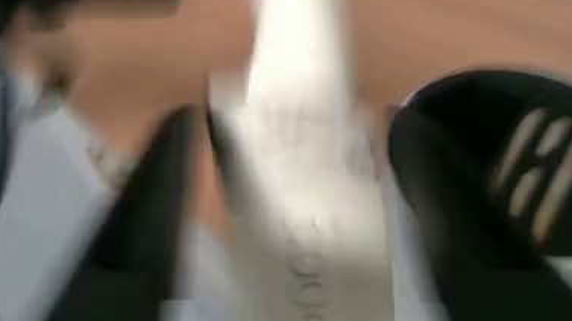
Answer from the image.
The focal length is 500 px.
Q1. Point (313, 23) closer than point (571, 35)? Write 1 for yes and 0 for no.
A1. 1

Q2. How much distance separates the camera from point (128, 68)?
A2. 69.8 centimetres.

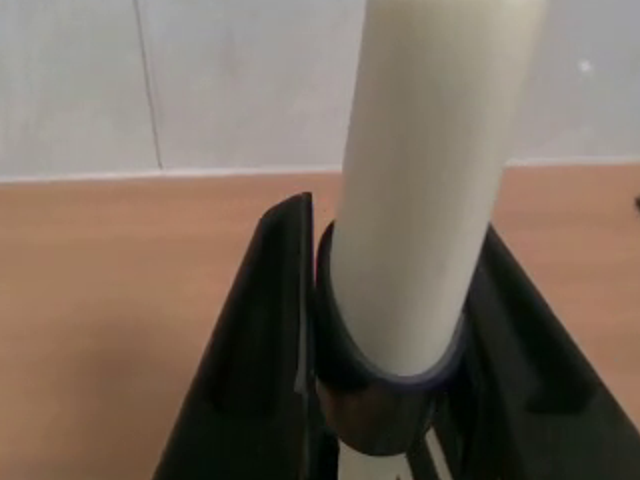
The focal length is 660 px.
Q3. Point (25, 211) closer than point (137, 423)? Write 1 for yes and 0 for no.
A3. 0

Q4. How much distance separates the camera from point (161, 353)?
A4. 48.4 centimetres.

